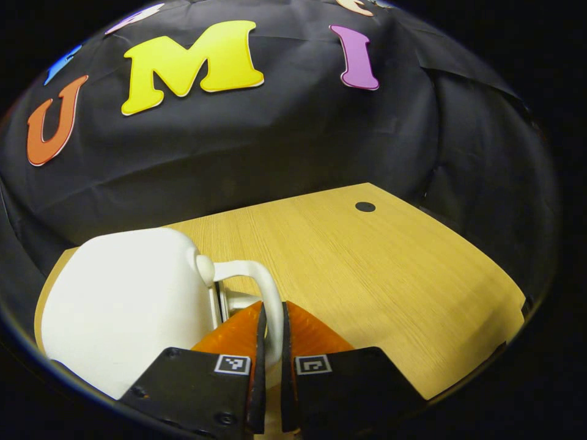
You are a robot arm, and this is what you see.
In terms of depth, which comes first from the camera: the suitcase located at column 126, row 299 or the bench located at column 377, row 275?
the suitcase
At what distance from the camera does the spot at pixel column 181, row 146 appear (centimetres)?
approximately 32.1 centimetres
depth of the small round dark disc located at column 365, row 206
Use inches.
approximately 16.8 inches
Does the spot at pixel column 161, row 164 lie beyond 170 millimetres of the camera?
yes
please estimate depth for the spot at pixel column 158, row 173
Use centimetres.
approximately 32.9 centimetres
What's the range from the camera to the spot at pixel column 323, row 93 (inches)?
approximately 14.4 inches
